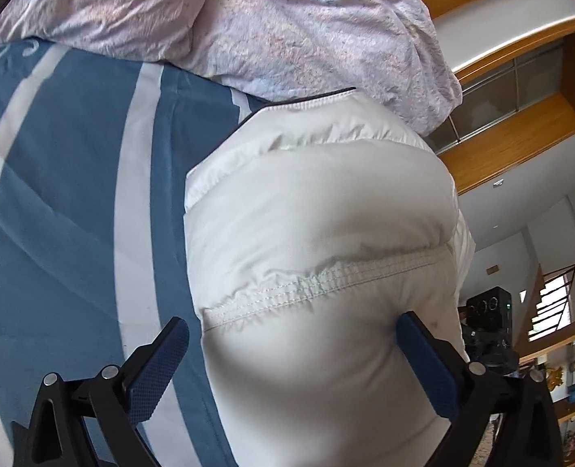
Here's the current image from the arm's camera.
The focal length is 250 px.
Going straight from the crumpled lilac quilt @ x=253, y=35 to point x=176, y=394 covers 14.1 in.
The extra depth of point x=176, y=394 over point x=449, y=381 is 2.5 in.
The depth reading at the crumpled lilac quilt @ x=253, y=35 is 9.0 in.
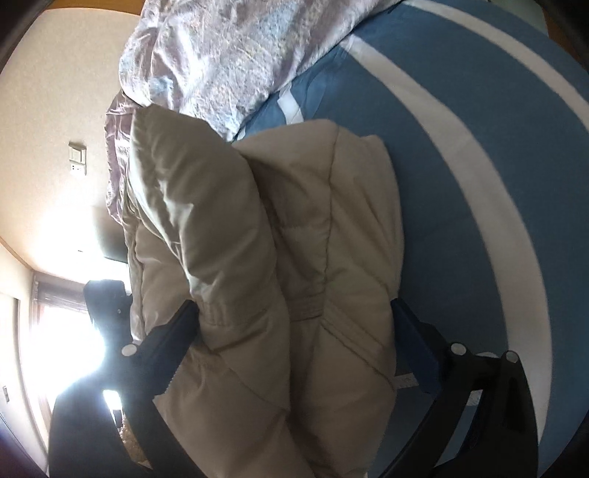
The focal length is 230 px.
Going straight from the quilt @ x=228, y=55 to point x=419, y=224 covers 12.8 in.
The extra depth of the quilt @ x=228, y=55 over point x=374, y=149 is 3.8 in.
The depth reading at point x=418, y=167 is 5.1 in.
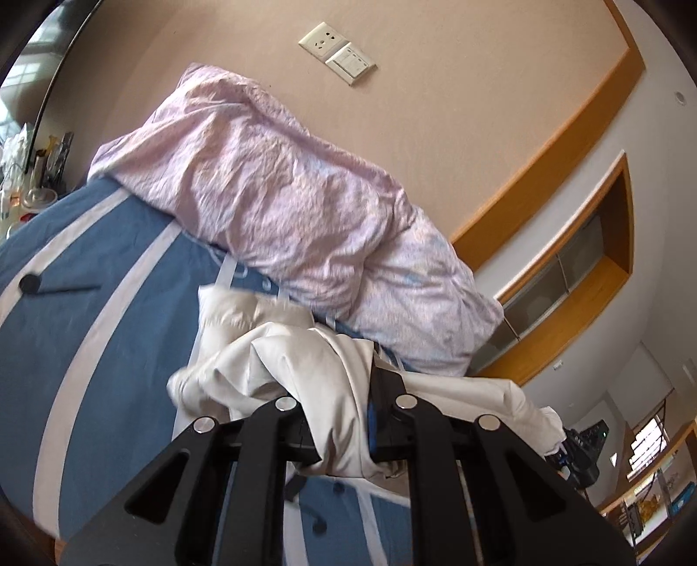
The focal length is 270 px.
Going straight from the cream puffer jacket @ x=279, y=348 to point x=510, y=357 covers 76.9 in.
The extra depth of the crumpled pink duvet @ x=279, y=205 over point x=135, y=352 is 9.6 in.
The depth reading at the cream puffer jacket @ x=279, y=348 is 3.4 in.
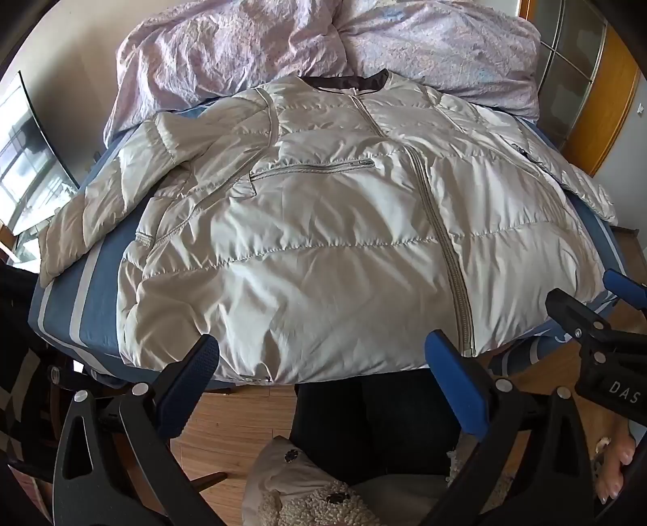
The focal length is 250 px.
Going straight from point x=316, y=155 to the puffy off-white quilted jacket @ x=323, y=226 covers 3.6 in.
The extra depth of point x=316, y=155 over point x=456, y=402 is 6.2 in.
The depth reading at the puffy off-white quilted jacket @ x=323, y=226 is 7.1 in.
